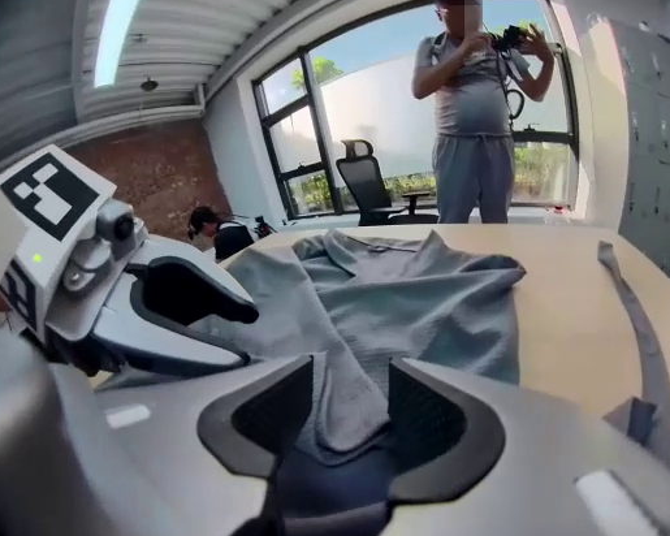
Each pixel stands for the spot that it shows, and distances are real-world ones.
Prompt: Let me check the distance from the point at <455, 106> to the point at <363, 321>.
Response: 978 mm

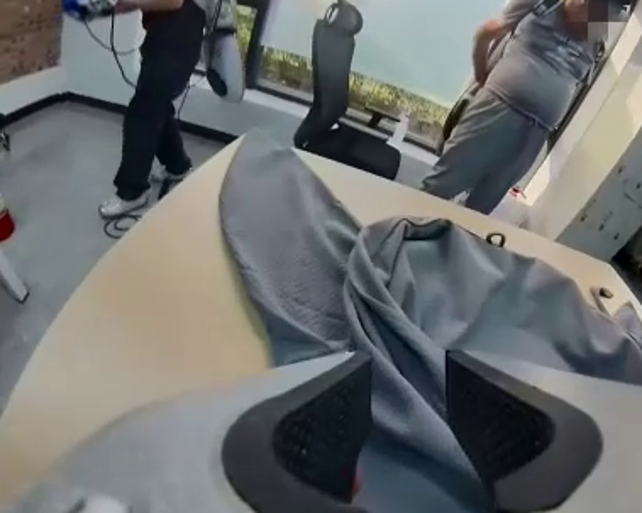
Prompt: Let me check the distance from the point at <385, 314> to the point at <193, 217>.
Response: 214 mm

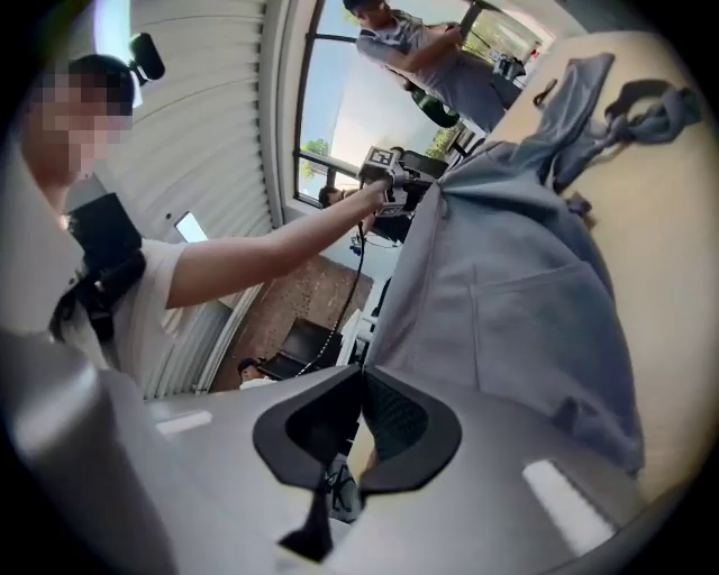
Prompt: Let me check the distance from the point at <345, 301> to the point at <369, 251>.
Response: 1172 mm

